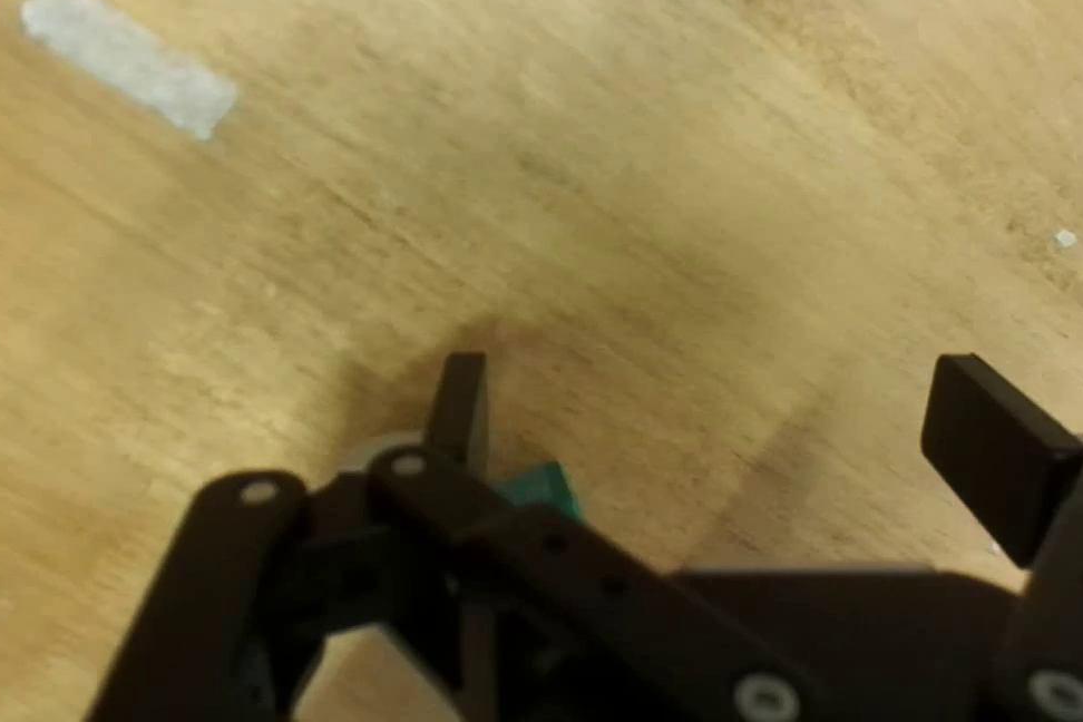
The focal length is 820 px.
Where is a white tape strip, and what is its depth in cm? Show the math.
Location: (83, 29)
Edge pixels: (103, 81), (139, 25)
Apparent size = √((139 − 103)² + (81 − 25)²) = 67 px
Real size ≈ 1.3 cm
Depth = focal length × real size / apparent size = 820 × 1.3 / 67 = 15.9 cm
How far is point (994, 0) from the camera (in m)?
0.180
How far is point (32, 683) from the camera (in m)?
0.185
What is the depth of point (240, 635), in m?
0.082
